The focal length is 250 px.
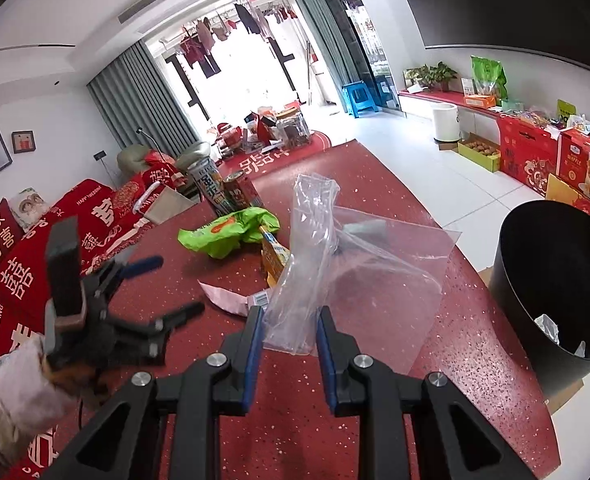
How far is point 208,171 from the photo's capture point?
0.470 metres

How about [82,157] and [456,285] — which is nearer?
[456,285]

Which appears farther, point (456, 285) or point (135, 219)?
point (135, 219)

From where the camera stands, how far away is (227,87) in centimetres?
359.0

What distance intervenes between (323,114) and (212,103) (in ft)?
6.260

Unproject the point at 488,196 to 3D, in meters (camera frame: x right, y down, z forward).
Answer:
(1.002, -0.237, 1.001)

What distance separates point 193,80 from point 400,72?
3.277 m

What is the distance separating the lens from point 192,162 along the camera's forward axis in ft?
7.827

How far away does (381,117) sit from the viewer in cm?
250.1

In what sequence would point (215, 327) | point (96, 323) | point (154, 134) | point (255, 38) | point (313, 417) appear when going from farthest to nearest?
point (255, 38) > point (154, 134) > point (215, 327) > point (313, 417) > point (96, 323)

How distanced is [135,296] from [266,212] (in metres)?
0.346

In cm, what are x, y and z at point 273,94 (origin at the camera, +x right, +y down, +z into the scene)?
(-35.2, -255.1, 388.8)

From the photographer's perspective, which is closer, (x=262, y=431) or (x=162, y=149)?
(x=262, y=431)

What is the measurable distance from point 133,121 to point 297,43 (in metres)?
3.026

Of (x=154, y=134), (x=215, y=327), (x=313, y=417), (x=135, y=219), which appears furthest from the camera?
(x=154, y=134)

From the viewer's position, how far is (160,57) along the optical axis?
3065mm

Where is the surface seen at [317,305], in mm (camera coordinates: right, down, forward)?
(11, 30, 113)

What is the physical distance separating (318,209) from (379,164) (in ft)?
1.320

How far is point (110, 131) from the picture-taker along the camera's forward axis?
101.53 inches

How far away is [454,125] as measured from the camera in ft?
4.550

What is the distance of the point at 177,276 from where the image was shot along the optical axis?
0.444 metres

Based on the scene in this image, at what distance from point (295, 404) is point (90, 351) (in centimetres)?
18.2

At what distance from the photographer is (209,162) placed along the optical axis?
471 millimetres
